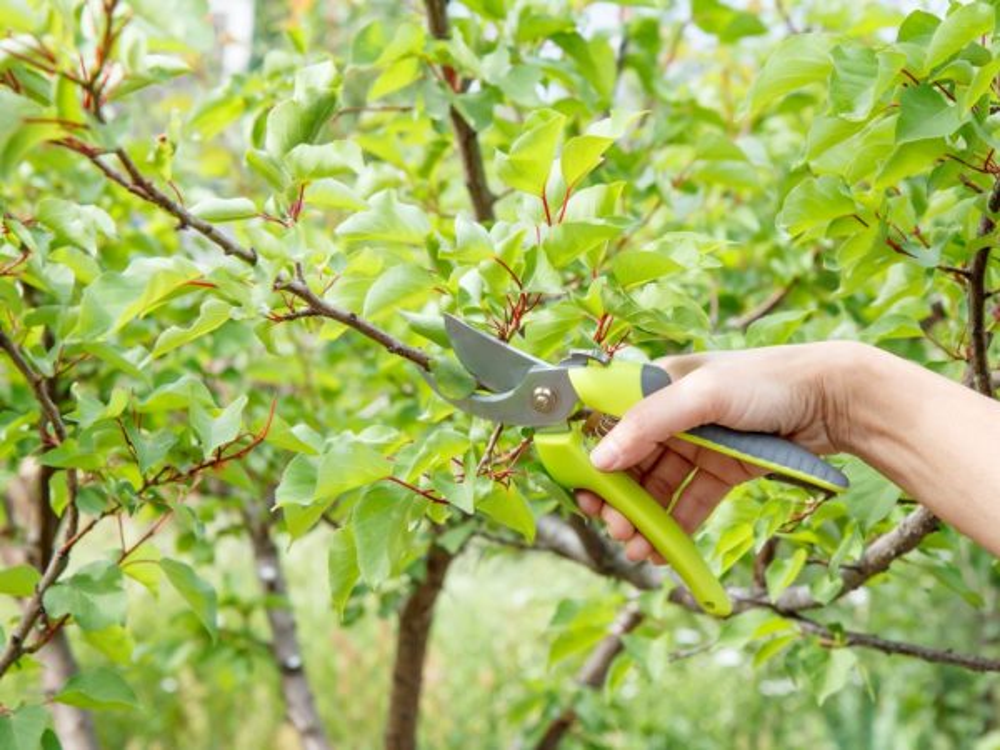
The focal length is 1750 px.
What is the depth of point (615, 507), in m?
0.87
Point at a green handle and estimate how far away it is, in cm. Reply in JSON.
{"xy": [720, 439], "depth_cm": 81.6}
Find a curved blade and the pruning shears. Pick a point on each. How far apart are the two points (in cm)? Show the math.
Curved blade: pixel (520, 399), depth ~ 81.3 cm
Pruning shears: pixel (612, 399), depth ~ 81.5 cm
Difference in the image plane ~ 4.3 cm
Depth difference = 81.5 - 81.3 = 0.2 cm
Total distance = sqrt(difference in the image plane**2 + depth difference**2) = sqrt(4.3**2 + 0.2**2) = 4.3 cm
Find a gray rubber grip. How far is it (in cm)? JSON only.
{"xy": [757, 445], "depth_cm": 80.7}
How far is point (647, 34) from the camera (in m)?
1.18
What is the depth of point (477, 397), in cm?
81.7
